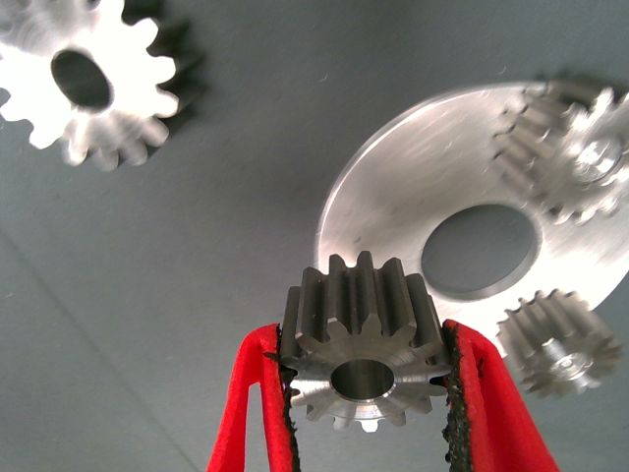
(1) If the grey steel gear gets picked up only if it is not farther from the camera than the metal disc, does the grey steel gear get picked up?
Solution: Yes
(2) If a depth map placed the metal disc at the distance where the grey steel gear really is, would the mapped distance for the metal disc be too low or too high?
Solution: Too low
(3) Where should a robot be, left or right of the metal disc, to push it away from the side edge of the picture it's nearest?
Solution: Right
(4) Which way does the metal disc travel if it's shoved inward, toward the photo's middle, right or left?
Solution: Left
